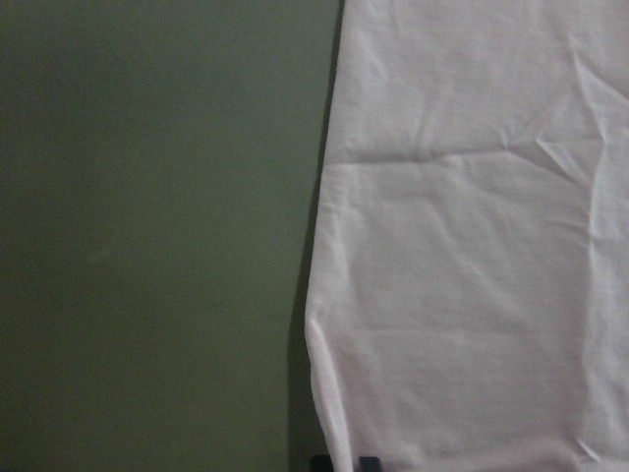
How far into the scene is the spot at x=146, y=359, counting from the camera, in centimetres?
16cm
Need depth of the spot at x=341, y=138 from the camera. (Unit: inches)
7in
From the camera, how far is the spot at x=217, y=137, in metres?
0.17m
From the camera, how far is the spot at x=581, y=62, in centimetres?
18cm
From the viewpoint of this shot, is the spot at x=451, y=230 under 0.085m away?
no
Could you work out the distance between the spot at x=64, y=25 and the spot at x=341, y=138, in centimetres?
11cm
